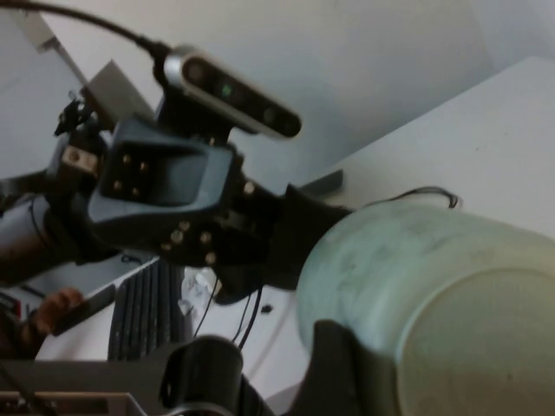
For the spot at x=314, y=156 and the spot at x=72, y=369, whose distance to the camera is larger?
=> the spot at x=314, y=156
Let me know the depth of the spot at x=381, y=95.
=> 998 mm
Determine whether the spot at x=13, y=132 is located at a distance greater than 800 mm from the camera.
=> yep
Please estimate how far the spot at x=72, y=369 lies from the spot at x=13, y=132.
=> 1074 mm
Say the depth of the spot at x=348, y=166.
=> 1019 mm
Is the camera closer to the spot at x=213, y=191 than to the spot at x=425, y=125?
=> yep
